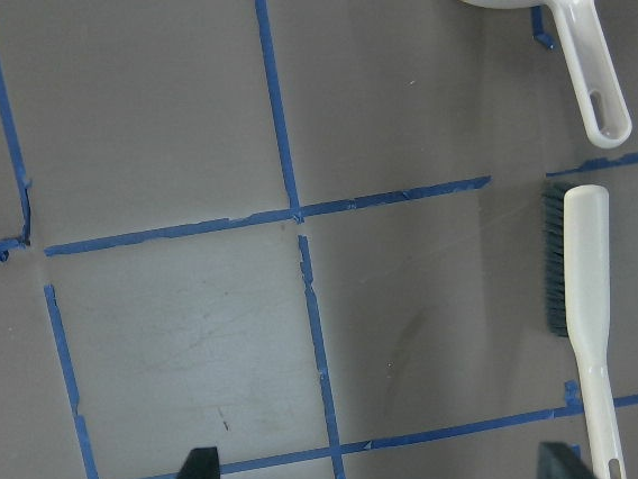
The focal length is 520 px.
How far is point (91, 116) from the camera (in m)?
0.465
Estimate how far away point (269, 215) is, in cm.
48.4
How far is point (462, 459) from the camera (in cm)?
52.5
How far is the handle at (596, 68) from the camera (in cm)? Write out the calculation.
Actual span: about 3.3 cm
Edges: (570, 76), (611, 64)
Span in the image = sqrt((611 - 570)^2 + (76 - 64)^2) = 43 px
Depth = focal length * actual span / span in the image = 520 * 3.3 / 43 = 39.9 cm
